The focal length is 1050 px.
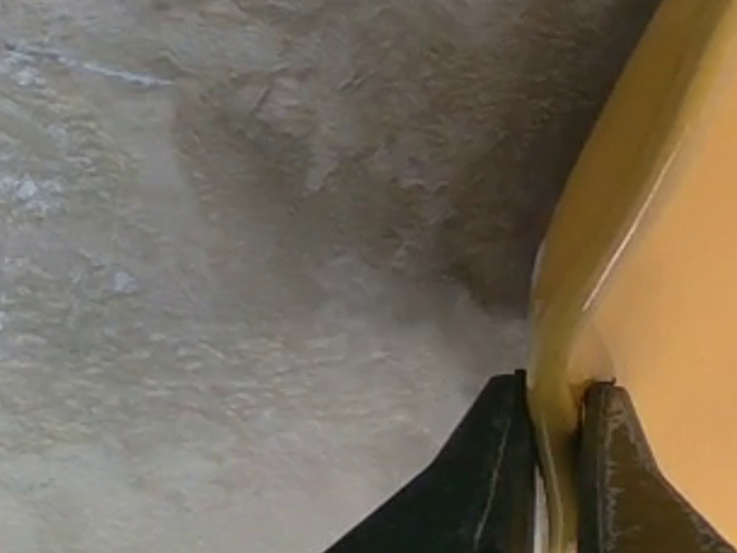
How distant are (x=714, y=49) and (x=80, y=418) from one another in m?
0.094

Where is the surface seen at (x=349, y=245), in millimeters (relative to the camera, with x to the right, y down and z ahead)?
(-2, -4, 143)

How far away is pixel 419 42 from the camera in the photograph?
12.5cm

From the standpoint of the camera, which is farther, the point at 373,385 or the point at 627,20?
the point at 373,385

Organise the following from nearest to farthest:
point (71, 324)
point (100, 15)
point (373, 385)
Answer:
1. point (100, 15)
2. point (71, 324)
3. point (373, 385)

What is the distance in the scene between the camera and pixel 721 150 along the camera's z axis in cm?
13.4

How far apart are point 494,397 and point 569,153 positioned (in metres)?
0.036

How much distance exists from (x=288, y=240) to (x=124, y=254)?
0.019 meters

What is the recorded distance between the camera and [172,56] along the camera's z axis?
0.119 m

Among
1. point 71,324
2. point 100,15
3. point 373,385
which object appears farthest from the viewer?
point 373,385

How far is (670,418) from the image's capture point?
0.534ft

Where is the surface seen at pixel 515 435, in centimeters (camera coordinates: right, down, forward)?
(1.7, 1.8, 11.8)

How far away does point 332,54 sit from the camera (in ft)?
0.405

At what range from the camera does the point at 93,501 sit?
160 mm

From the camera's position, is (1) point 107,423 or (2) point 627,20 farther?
(1) point 107,423

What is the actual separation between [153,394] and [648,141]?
0.075m

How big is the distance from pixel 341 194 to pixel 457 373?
42 millimetres

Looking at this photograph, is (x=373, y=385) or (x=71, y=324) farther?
(x=373, y=385)

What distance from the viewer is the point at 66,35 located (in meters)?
0.115

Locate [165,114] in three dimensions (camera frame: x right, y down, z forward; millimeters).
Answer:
(-22, -18, 124)

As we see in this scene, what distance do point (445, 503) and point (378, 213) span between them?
0.169ft

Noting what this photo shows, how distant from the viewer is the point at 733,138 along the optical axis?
13.3cm

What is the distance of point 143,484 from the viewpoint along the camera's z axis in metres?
0.161
